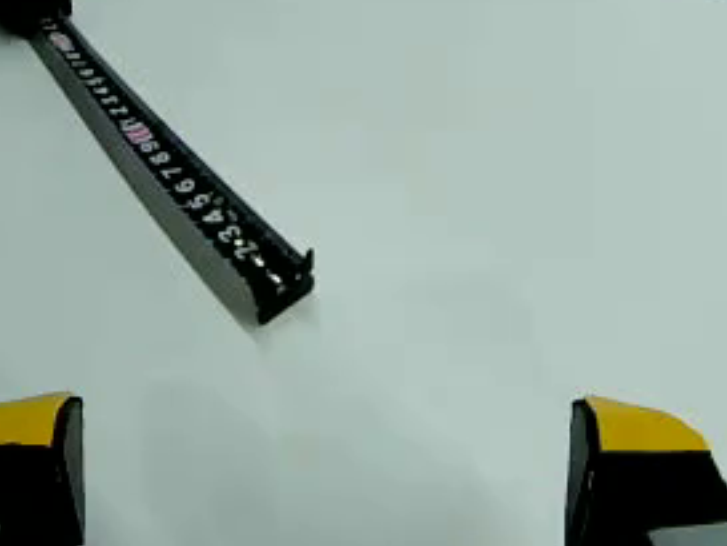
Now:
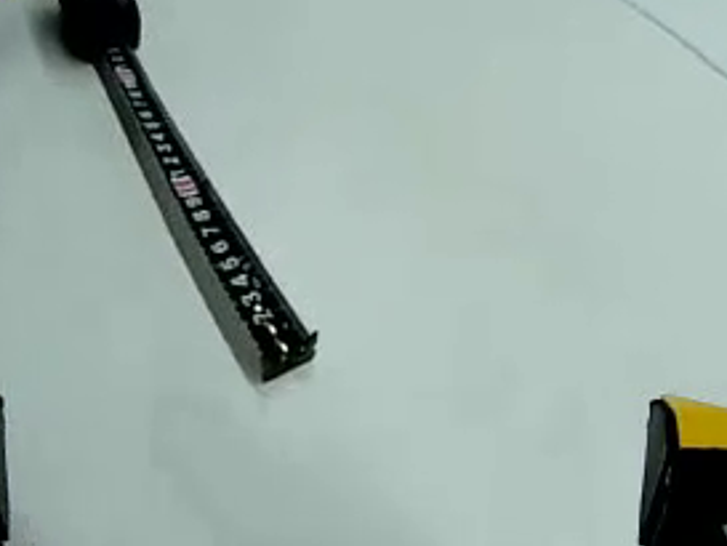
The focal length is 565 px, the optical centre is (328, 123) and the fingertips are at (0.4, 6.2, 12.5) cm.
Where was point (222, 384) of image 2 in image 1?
[210, 330]
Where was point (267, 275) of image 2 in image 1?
[244, 205]
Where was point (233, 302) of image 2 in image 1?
[209, 240]
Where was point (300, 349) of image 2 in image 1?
[296, 278]
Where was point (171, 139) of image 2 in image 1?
[117, 91]
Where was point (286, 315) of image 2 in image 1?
[273, 243]
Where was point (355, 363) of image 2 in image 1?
[357, 285]
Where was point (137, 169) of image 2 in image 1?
[83, 126]
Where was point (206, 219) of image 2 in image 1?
[165, 161]
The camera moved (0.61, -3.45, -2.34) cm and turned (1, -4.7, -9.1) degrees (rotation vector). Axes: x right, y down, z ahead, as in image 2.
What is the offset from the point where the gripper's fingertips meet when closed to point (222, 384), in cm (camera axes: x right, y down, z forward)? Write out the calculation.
Match in image 1: (210, 330)
Lens distortion: too large to triangulate
Estimated depth ~ 20.3 cm
Right of the camera ~ -4.2 cm
Down from the camera ~ 10.3 cm
From the fingertips = (right, down, depth) - fingertips = (-4.2, 10.3, 20.3) - (0.4, 6.2, 12.5) = (-4.6, 4.1, 7.8) cm
Between the fingers? no
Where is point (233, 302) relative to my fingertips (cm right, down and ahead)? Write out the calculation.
Match in image 1: (209, 240)
Lens distortion: too large to triangulate
Estimated depth ~ 22.0 cm
Right of the camera ~ -3.9 cm
Down from the camera ~ 7.3 cm
From the fingertips = (right, down, depth) - fingertips = (-3.9, 7.3, 22.0) - (0.4, 6.2, 12.5) = (-4.3, 1.1, 9.5) cm
Between the fingers? no
